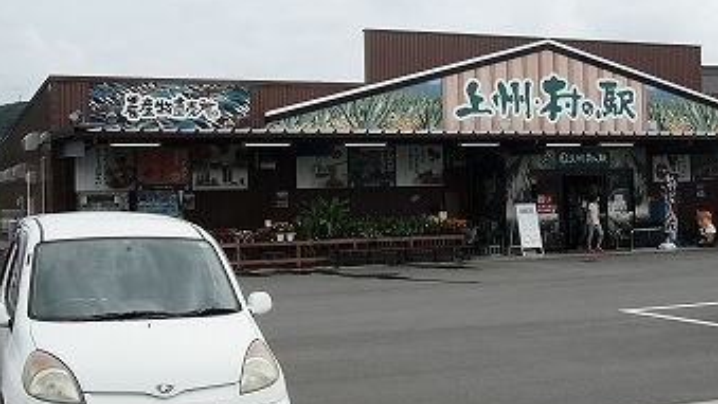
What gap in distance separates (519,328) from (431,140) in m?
13.6

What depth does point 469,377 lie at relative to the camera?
10475mm

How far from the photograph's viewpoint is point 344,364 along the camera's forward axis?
37.5ft

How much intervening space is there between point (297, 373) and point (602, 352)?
3.53 meters

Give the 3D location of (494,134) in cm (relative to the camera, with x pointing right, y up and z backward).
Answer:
(355, 177, -2721)

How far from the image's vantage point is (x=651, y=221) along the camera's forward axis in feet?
103

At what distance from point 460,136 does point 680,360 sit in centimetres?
1592

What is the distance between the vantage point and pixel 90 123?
26572mm

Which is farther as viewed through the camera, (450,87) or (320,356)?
(450,87)

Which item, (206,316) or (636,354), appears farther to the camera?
(636,354)

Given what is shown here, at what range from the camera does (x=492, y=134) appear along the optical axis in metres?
27.2

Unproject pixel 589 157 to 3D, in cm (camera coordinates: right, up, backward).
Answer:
(681, 131, -3044)

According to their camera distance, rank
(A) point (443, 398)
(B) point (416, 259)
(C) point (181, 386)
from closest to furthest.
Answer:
(C) point (181, 386) < (A) point (443, 398) < (B) point (416, 259)

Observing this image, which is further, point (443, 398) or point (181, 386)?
point (443, 398)

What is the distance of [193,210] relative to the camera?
27086 millimetres

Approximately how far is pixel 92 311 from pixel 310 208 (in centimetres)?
1978

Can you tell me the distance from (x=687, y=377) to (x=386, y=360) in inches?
129

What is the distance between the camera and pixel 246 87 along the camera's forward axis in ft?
91.5

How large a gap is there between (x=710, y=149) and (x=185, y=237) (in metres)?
27.0

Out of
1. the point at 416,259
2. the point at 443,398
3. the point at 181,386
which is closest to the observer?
the point at 181,386

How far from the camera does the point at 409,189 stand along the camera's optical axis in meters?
29.2

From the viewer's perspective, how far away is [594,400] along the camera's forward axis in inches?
363

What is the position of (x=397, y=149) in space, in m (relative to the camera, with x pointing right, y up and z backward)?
(1.06, 1.46, -28.85)
